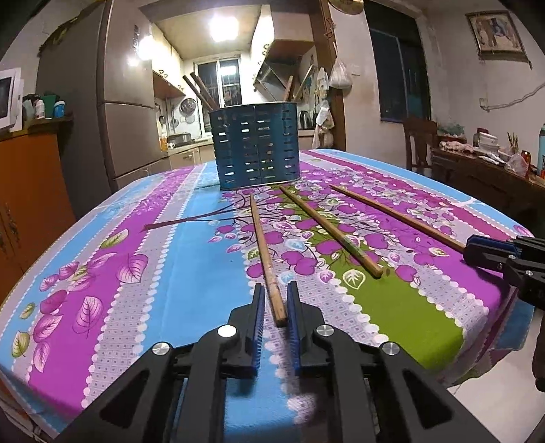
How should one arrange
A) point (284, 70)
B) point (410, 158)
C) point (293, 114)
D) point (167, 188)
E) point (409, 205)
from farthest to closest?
point (284, 70) > point (410, 158) > point (167, 188) > point (293, 114) > point (409, 205)

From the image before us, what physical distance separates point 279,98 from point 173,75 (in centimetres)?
146.9

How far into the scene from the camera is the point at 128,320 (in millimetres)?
113

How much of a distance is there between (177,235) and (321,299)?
17.3cm

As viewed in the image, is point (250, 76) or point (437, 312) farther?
point (250, 76)

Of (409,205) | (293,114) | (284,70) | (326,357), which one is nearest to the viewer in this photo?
(326,357)

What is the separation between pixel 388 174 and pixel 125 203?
1.835ft

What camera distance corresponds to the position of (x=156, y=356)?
0.186 feet

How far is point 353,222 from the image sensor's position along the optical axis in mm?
216

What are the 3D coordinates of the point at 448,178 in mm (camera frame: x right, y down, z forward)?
(963, -252, 891)

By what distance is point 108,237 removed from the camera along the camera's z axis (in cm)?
24.3

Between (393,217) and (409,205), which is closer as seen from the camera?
(393,217)

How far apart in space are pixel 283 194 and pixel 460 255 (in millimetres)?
242

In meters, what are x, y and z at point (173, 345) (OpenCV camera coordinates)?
(-0.056, 0.068, 0.099)

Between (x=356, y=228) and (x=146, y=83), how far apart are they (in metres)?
1.40

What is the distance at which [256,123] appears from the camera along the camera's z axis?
0.32 meters

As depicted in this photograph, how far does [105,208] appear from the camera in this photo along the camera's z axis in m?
0.39

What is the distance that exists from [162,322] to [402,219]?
241 millimetres

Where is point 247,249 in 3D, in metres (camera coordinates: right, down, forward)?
(-0.021, 0.024, 0.187)

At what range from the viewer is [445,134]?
1430mm

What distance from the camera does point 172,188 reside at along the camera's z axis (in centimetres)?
44.4

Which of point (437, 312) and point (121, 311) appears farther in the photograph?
point (121, 311)

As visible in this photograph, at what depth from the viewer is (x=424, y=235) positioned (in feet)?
0.58
